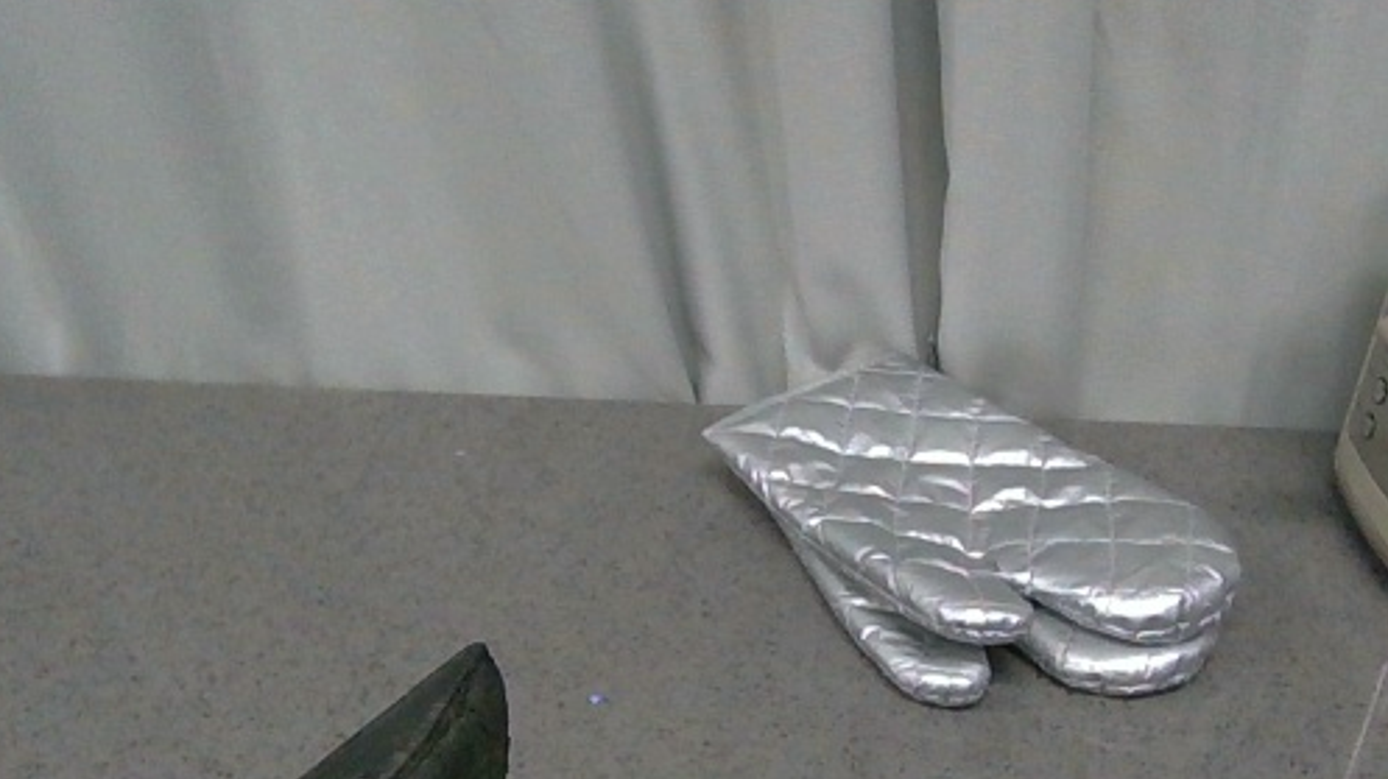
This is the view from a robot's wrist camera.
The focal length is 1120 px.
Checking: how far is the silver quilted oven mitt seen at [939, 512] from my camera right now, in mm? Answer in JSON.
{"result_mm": 561}
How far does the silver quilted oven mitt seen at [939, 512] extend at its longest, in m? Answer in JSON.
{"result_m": 0.278}
